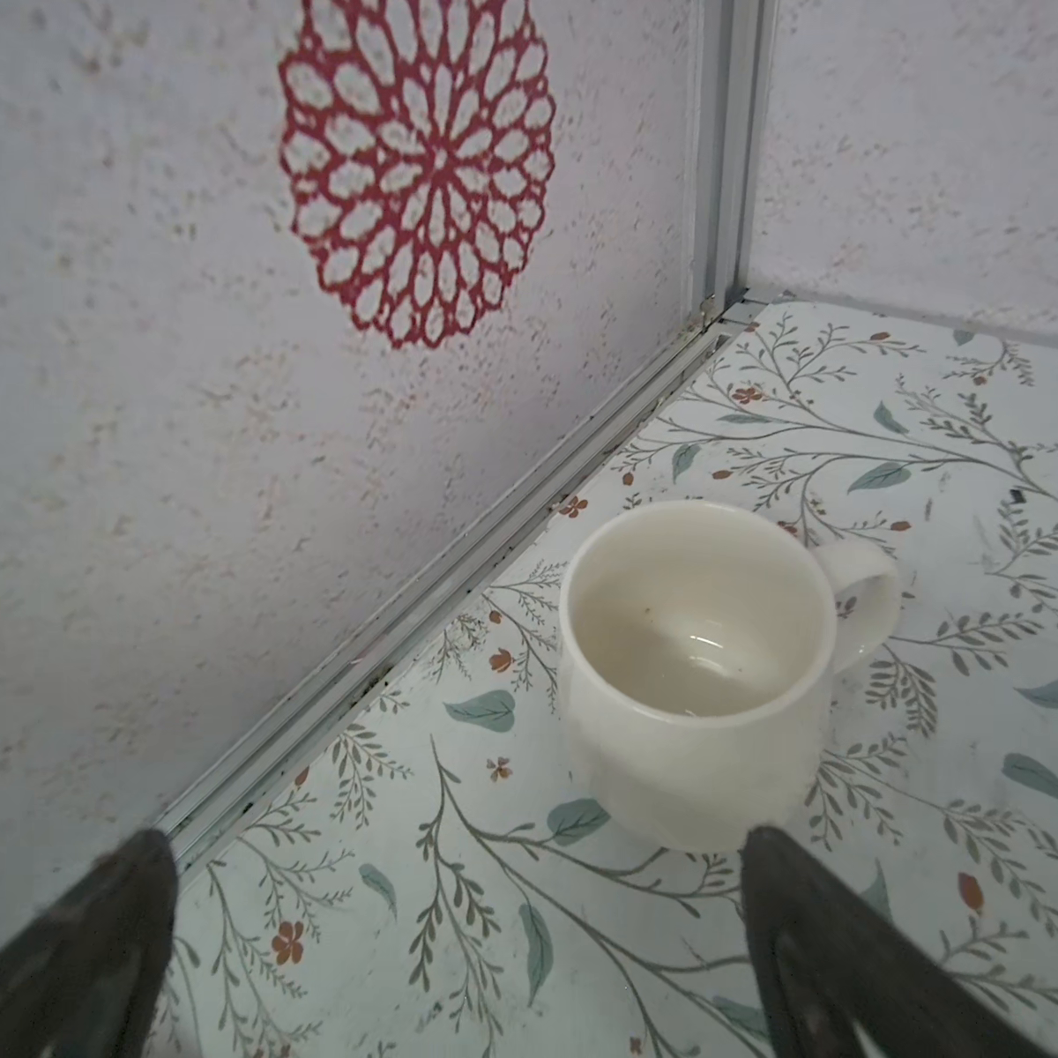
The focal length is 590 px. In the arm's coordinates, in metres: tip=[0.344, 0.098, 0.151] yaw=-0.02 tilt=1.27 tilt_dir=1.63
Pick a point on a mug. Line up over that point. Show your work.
Mug: pixel (704, 637)
Going straight down, the gripper lands at: (565, 1017)
Offset right in the image ≈ 0.075 m
Offset up in the image ≈ 0.114 m
Image right, in the arm's axes = (cos(yaw), sin(yaw)) = (cos(-0.02), sin(-0.02)) = (1.000, -0.020)
Image up, in the arm's axes = (-sin(yaw), cos(yaw)) = (0.020, 1.000)
Move = offset right × image right + offset up × image up = 0.075 × (1.000, -0.020) + 0.114 × (0.020, 1.000) = (0.077, 0.113) m
Goal = tip + move = (0.344, 0.098) + (0.077, 0.113) = (0.421, 0.211) m
Length of the move = √(0.077² + 0.113²) = 0.137 m
Lined up to begin with (within 0.02 m)? 0.137 ≥ 0.02, so no
